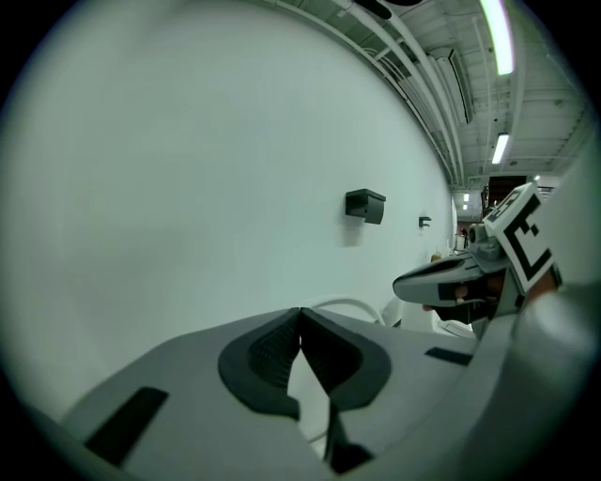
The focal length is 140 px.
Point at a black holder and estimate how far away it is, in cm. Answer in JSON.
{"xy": [365, 203], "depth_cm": 51.6}
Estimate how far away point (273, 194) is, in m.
0.426
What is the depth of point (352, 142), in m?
0.589
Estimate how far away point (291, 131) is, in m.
0.432
